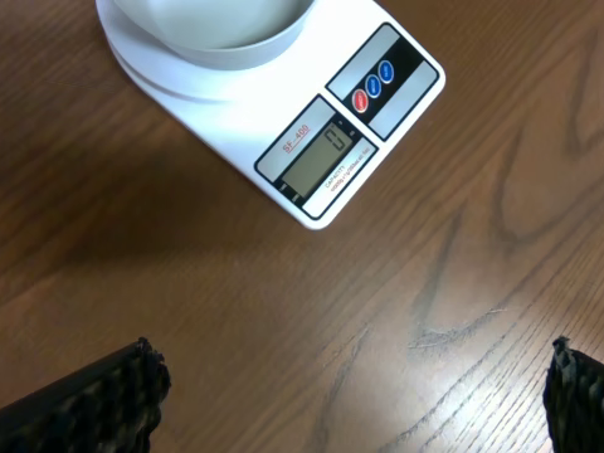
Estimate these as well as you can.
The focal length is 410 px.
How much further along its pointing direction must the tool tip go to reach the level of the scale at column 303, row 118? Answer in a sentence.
Projected onto the approach axis, the distance from the fingertips to the scale at column 303, row 118 comes to 20.4 cm.
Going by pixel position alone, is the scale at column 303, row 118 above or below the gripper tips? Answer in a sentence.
In the 2D image, the scale at column 303, row 118 is above the gripper tips.
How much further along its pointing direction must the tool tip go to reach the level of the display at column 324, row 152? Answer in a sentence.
Projected onto the approach axis, the distance from the fingertips to the display at column 324, row 152 comes to 19.7 cm.
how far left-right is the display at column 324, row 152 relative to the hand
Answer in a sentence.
The TCP must translate sideways to align with the display at column 324, row 152, by 2.3 cm left.
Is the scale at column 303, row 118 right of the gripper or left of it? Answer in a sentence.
With respect to the fingers, the scale at column 303, row 118 is located on the left.
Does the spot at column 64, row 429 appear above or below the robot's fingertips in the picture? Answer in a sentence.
In the picture, the spot at column 64, row 429 is below the robot's fingertips.
